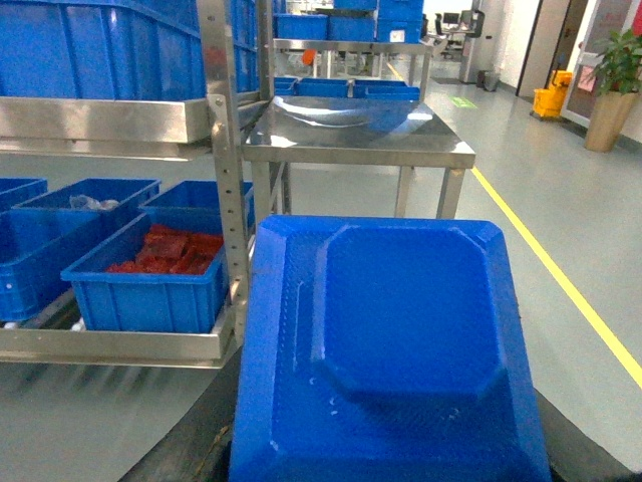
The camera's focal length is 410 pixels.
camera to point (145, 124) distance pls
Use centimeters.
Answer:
Looks like 70.4 centimeters.
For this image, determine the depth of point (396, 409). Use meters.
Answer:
It's roughly 0.061 meters from the lens.
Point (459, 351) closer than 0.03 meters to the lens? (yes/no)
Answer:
No.
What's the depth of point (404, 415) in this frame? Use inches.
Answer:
Estimated at 2.4 inches.
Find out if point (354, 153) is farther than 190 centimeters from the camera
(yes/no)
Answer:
No.
